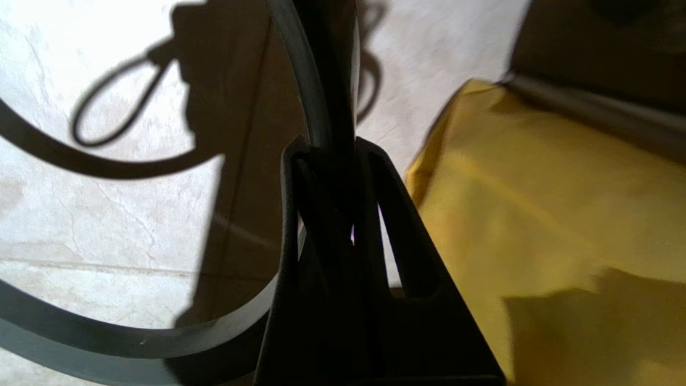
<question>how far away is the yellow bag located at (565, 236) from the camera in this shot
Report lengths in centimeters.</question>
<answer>Looks like 29.8 cm.</answer>
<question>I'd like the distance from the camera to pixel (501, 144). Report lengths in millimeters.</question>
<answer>It's roughly 345 mm from the lens.</answer>
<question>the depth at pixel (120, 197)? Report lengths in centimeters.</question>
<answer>Pixel (120, 197) sits about 38.6 cm away.</answer>
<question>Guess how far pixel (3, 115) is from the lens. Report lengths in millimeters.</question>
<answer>Roughly 328 mm.</answer>
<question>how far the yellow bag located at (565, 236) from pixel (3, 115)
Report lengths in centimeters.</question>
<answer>It comes to 40.3 cm.</answer>
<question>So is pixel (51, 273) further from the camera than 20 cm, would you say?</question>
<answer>Yes</answer>
